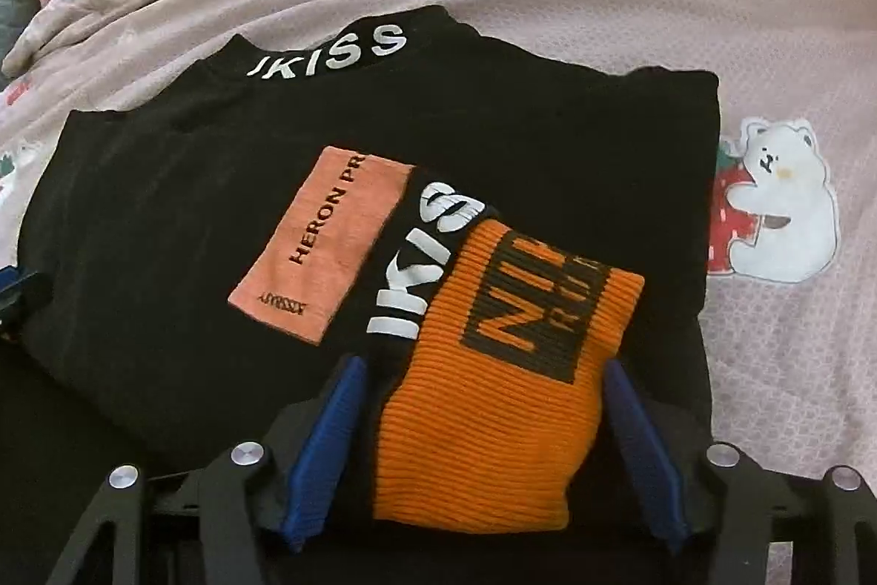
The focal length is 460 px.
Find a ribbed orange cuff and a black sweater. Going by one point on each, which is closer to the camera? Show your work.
Ribbed orange cuff: at (512, 394), depth: about 10.6 cm
Black sweater: at (193, 223), depth: about 16.2 cm
Comparison: 10.6 < 16.2
Closer to the camera: ribbed orange cuff
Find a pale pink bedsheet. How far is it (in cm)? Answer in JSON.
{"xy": [861, 370], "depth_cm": 11.0}
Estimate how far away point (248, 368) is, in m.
0.119
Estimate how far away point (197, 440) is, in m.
0.103
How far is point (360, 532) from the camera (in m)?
0.097
